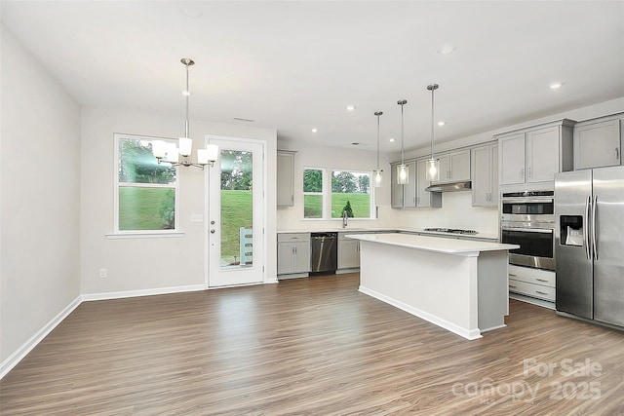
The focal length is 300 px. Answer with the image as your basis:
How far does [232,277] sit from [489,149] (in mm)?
4909

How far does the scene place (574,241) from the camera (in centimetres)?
358

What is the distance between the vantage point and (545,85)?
3.46 m

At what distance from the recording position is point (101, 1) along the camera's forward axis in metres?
2.12

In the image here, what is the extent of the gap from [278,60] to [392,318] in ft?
10.3

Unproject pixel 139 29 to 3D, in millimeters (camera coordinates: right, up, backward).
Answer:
(-1387, 1438, -2439)

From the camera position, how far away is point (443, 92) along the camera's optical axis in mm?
3684

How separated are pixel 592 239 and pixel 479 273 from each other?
1.42m

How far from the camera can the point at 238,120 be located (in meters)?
4.90

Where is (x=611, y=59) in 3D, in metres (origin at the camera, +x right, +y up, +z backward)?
(2.87, 1.42, -2.90)

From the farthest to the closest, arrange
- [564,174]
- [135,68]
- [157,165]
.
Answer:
[157,165], [564,174], [135,68]

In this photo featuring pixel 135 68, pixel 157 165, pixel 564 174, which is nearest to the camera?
pixel 135 68

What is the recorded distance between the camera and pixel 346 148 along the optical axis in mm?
7004

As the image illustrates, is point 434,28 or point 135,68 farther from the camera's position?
point 135,68

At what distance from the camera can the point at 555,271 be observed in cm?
388

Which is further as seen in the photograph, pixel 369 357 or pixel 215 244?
pixel 215 244

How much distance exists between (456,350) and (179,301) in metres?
3.55

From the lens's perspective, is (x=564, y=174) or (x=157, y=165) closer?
(x=564, y=174)

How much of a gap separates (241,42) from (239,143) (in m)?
2.73

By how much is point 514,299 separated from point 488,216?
5.18 ft

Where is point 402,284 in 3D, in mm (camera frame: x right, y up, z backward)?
(1202, -1027, -4035)

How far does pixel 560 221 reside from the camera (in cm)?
372

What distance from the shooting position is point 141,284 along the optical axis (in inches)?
180
